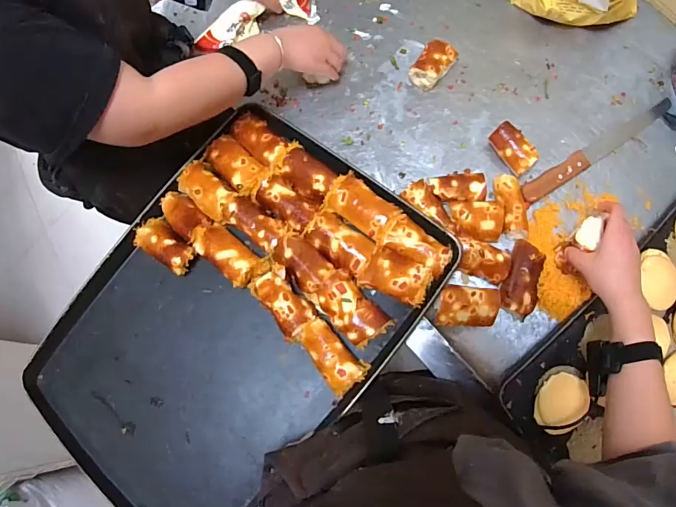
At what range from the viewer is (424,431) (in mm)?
429

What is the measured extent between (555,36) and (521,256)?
0.420 m

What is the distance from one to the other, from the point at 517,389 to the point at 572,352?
9.2 centimetres

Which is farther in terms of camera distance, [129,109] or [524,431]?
[524,431]

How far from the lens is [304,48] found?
597 mm

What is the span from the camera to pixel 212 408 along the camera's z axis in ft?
1.887

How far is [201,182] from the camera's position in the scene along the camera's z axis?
625mm

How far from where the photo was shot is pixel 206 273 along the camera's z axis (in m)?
0.625

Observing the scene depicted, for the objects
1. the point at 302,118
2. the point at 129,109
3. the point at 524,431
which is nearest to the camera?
the point at 129,109

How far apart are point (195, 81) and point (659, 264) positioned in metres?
0.677

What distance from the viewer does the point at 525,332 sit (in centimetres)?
58.8

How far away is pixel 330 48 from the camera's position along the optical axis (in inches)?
24.76

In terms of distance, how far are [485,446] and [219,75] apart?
499 millimetres

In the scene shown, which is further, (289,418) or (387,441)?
(289,418)

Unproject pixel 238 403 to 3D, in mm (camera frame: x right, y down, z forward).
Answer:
(-131, 202, 573)

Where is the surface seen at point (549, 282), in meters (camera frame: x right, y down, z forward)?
(0.285, 0.044, 0.569)

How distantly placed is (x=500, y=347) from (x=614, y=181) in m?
0.315

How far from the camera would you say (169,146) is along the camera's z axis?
2.129 feet

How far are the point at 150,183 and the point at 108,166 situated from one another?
0.090 m

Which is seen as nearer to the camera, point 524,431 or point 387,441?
point 387,441

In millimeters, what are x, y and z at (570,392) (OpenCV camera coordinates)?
(298, 189, 518)

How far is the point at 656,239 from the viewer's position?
1.859 feet

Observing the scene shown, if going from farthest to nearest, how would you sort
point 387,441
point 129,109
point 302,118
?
1. point 302,118
2. point 129,109
3. point 387,441
